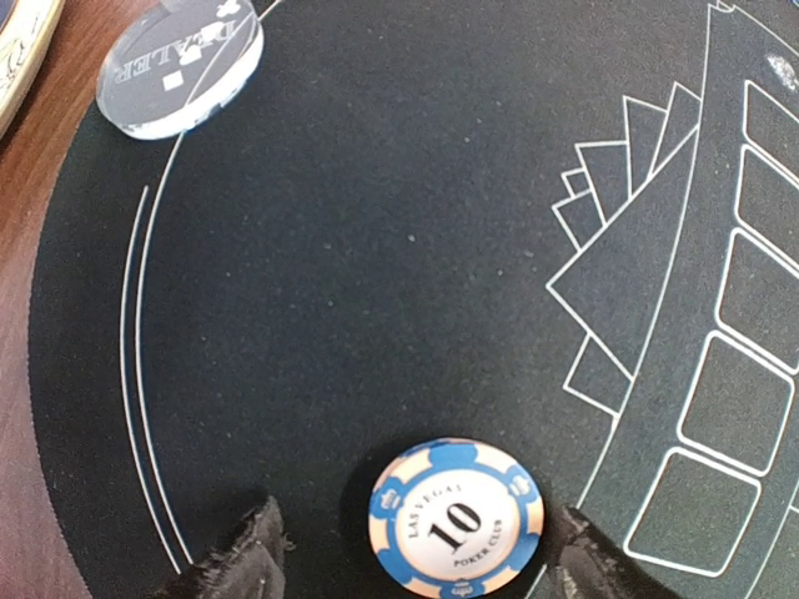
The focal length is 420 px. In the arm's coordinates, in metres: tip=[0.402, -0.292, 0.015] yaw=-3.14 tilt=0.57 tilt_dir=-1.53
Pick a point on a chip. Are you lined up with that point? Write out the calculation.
Chip: pixel (456, 508)
Spot straight below the gripper: (415, 530)
Error right in the picture ≈ 0.009 m
Error up in the picture ≈ 0.009 m
Picture right, in the arm's axes = (cos(yaw), sin(yaw)) = (cos(-3.14), sin(-3.14)) = (-1.000, -0.002)
Picture up, in the arm's axes = (-sin(yaw), cos(yaw)) = (0.002, -1.000)
Move = error right * picture right + error up * picture up = 0.009 * (-1.000, -0.002) + 0.009 * (0.002, -1.000) = (-0.009, -0.009) m
New position = tip + move = (0.402, -0.292) + (-0.009, -0.009) = (0.393, -0.301) m
Distance to move = sqrt((-0.009)^2 + (-0.009)^2) = 0.013 m
Lined up (within 0.02 m)? 0.013 < 0.02, so yes
